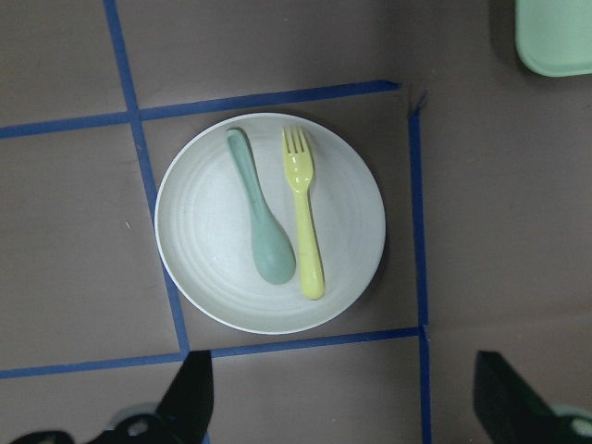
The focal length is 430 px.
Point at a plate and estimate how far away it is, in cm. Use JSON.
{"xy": [202, 219], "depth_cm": 39.2}
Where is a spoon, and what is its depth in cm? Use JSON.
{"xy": [274, 258], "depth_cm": 39.7}
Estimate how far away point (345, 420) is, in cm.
45.5
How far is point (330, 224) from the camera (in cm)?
39.9
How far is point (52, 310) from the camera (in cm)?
41.3
